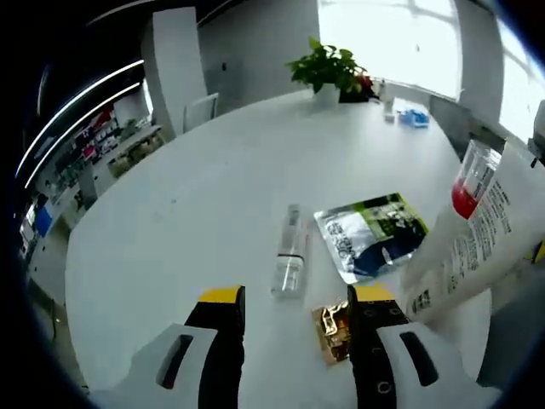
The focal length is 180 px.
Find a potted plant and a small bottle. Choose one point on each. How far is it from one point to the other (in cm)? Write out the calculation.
Potted plant: pixel (329, 68), depth ~ 62.4 cm
Small bottle: pixel (288, 280), depth ~ 17.4 cm
Difference in the image plane ~ 73.7 cm
Depth difference = 62.4 - 17.4 = 45.0 cm
Straight-line distance = sqrt(difference in the image plane**2 + depth difference**2) = sqrt(73.7**2 + 45.0**2) = 86.4 cm
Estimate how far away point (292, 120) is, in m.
0.632
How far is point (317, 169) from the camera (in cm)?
35.3
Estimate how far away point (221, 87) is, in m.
2.247
